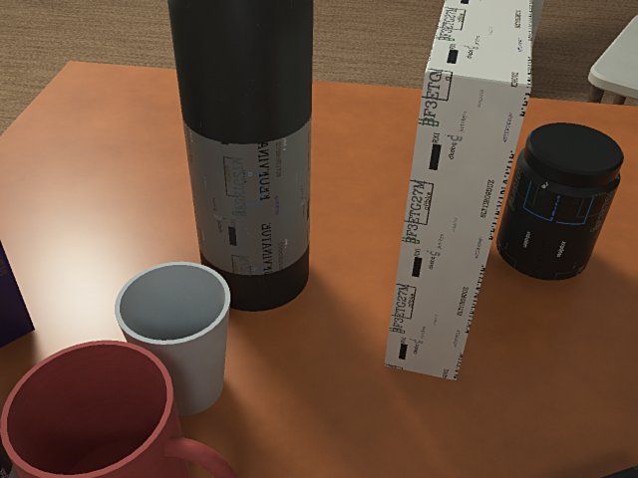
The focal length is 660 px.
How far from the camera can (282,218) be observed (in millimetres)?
467

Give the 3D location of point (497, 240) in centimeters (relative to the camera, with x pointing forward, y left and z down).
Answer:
(57.2, -15.5, 0.1)

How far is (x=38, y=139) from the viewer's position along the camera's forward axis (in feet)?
2.288

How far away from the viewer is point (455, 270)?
0.407 m

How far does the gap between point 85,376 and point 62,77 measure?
1.761 ft

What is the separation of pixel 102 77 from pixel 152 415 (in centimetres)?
53.0

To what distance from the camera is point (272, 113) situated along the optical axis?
408mm

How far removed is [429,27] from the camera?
2648mm

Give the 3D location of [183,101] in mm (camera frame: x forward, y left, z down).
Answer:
(421, 86, -88)

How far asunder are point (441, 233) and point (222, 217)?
0.513 ft

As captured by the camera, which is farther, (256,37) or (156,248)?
(156,248)

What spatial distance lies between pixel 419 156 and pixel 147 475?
21.7cm

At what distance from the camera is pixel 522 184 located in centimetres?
51.4

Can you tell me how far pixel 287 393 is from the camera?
46.1cm

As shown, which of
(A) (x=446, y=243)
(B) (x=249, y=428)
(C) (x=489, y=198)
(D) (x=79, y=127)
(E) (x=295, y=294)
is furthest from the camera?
(D) (x=79, y=127)

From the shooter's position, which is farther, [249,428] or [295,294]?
[295,294]

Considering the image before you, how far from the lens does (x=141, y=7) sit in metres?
2.734

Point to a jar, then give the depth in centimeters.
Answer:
(558,200), 49.5 centimeters
